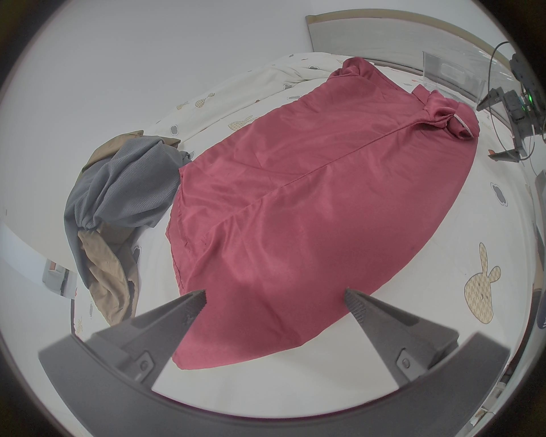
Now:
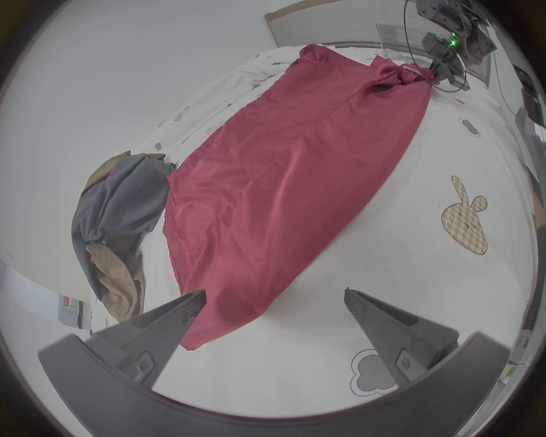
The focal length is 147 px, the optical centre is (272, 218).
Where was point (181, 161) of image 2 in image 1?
[197, 153]
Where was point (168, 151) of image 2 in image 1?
[183, 137]
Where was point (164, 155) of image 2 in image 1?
[178, 141]
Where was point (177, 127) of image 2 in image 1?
[197, 113]
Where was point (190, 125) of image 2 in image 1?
[212, 114]
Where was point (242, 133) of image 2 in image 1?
[273, 139]
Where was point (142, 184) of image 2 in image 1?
[151, 172]
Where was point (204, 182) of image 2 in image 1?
[222, 186]
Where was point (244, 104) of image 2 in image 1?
[274, 104]
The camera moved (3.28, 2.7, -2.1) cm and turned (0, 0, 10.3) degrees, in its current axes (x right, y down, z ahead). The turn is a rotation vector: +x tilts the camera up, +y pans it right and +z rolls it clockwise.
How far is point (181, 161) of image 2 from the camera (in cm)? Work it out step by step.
Same point in image 1: (197, 153)
Lens distortion: too large to triangulate
Depth by eye ≈ 34.5 cm
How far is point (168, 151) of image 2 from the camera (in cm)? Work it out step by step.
Same point in image 1: (183, 137)
Lens distortion: too large to triangulate
Depth by eye ≈ 46.3 cm
